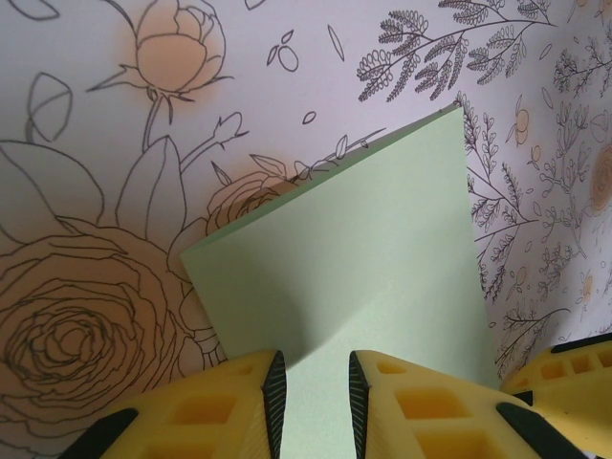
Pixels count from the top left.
fingertip distance (the paper located at (338, 268)) ... 2.6 cm.
gripper translation to the line-drawn rose located at (94, 308) ... 4.1 cm left; 2.9 cm up; 1.5 cm back.
